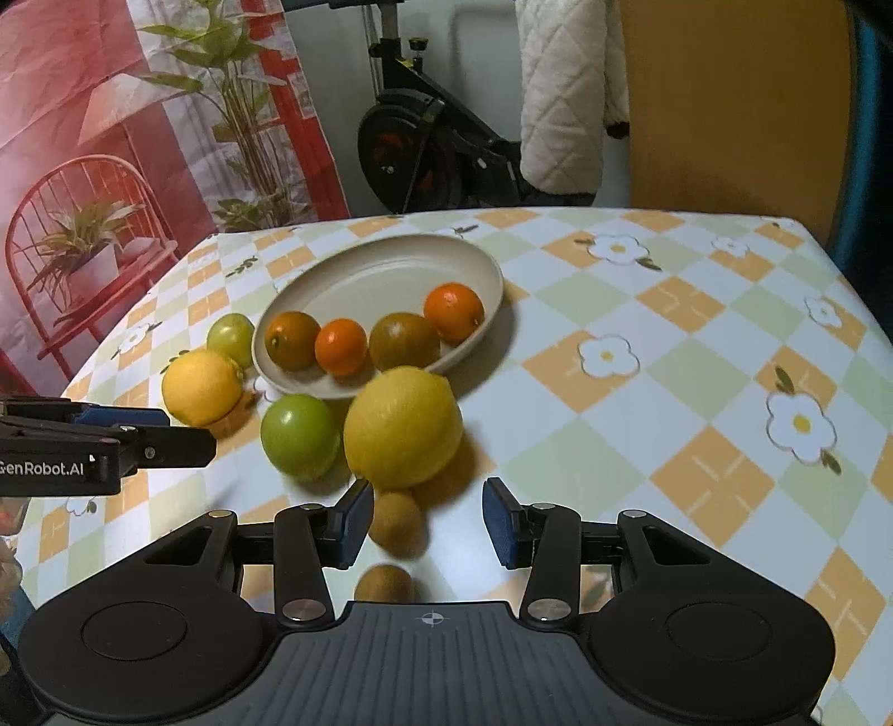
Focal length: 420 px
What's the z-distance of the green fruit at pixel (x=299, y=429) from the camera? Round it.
22 centimetres
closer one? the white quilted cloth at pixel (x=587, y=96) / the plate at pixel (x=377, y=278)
the plate
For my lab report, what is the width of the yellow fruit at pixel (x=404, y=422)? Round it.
6 centimetres
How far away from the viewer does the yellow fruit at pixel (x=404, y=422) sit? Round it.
19 centimetres
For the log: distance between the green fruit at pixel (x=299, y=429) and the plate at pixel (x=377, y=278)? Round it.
19 centimetres
